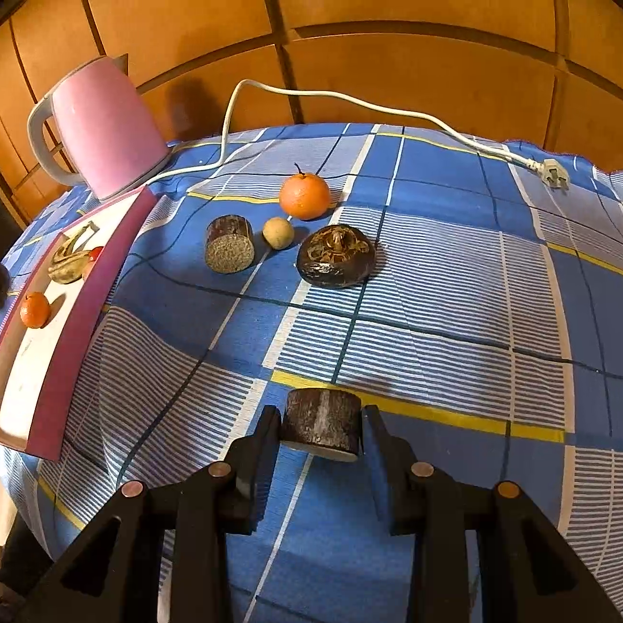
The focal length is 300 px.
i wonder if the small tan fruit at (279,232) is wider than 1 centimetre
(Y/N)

Y

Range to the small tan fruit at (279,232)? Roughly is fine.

Close to 19 centimetres.

